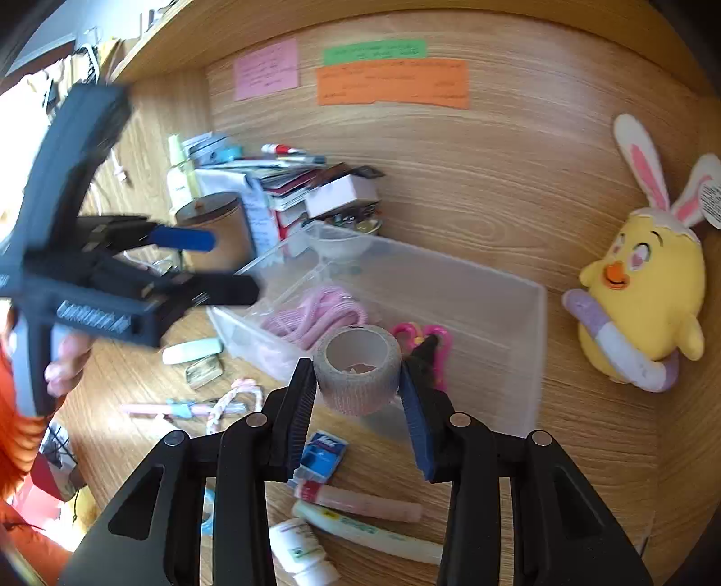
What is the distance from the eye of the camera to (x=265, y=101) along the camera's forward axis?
0.35 metres

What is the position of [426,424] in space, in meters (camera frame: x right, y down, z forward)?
(0.021, 0.037, 0.075)

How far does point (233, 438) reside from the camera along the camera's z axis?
0.215 ft

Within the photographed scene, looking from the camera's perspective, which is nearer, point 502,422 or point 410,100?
point 502,422

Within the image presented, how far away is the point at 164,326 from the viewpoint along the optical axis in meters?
0.09

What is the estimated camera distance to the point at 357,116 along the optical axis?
1.037 ft

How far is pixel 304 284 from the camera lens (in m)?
0.33

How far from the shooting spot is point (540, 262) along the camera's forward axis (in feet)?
1.00

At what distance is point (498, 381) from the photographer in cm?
22.3

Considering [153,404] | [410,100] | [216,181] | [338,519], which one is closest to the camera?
[338,519]

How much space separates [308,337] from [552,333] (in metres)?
0.27

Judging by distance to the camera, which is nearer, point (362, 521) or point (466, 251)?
point (362, 521)

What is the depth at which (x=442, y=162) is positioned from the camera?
0.30m

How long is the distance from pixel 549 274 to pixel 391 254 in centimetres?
22.6

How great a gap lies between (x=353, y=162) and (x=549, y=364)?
1.162ft

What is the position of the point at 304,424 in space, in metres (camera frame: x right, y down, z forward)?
(-0.017, 0.043, 0.088)

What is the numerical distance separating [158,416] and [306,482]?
0.15 m
